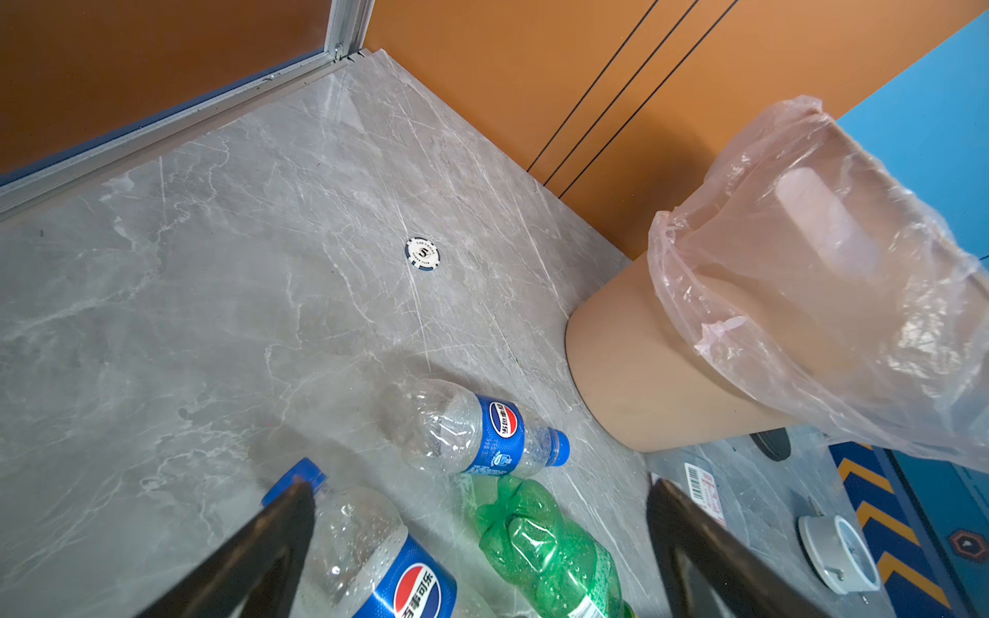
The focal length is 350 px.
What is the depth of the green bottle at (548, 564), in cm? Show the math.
Actual size ≈ 5.7 cm
Edges: (522, 591), (583, 530)
Size in pixels = √((583 − 522)² + (591 − 530)²) = 86 px
Depth = focal length × actual size ÷ size in pixels = 350 × 5.7 ÷ 86 = 23.2 cm
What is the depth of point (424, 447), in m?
0.23
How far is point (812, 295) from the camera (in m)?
0.22
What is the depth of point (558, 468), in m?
0.34
